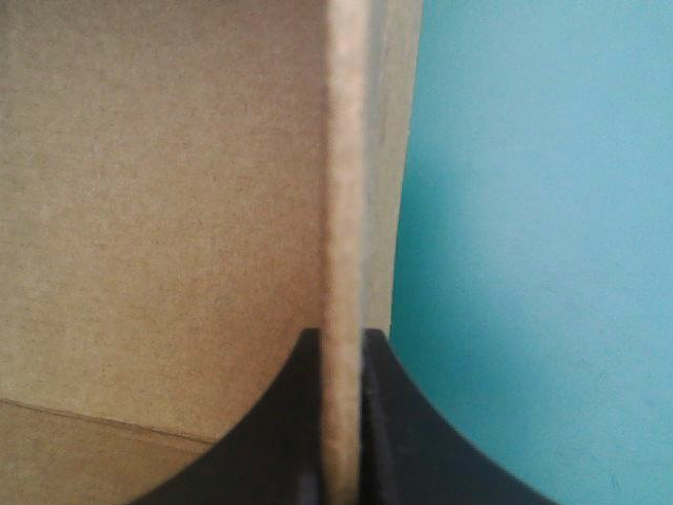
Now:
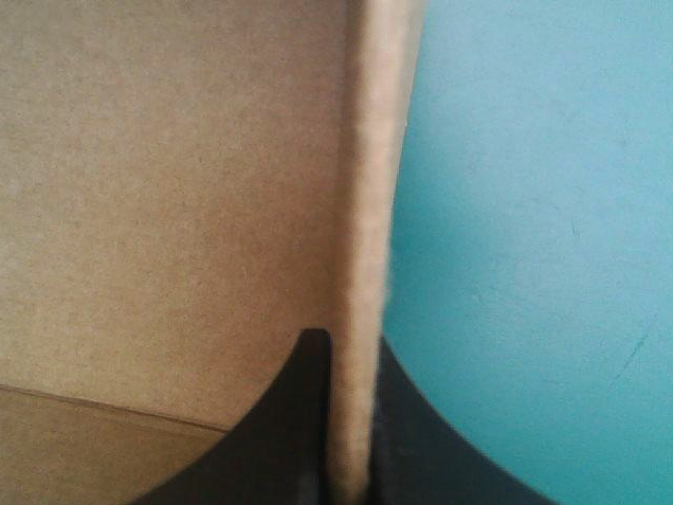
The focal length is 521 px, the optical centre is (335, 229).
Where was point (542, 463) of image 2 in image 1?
out of view
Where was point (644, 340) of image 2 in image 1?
out of view
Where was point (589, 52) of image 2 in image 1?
[620, 320]
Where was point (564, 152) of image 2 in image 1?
[606, 405]
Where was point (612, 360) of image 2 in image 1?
out of view
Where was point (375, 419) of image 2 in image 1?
on the gripper
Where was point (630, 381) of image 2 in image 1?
out of view
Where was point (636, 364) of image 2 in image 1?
out of view
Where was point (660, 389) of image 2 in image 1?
out of view
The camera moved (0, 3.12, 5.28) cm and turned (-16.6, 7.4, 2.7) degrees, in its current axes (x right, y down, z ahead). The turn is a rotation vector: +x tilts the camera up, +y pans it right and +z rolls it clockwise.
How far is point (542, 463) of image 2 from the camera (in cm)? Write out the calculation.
In image 1: out of view, so can't triangulate
Depth ≈ 22.7 cm
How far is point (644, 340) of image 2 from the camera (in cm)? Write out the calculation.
In image 1: out of view, so can't triangulate
Depth ≈ 21.4 cm
